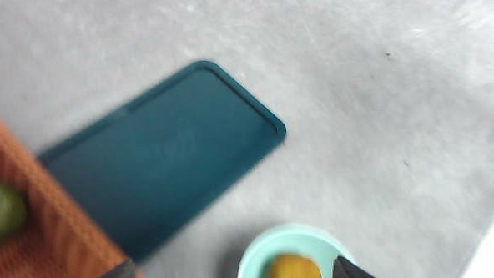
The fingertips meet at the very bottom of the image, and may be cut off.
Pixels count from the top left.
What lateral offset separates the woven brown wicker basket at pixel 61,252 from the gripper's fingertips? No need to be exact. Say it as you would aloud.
Left: one hundred fifty-nine millimetres
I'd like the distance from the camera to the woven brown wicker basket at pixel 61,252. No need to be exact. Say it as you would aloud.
Three hundred forty-four millimetres
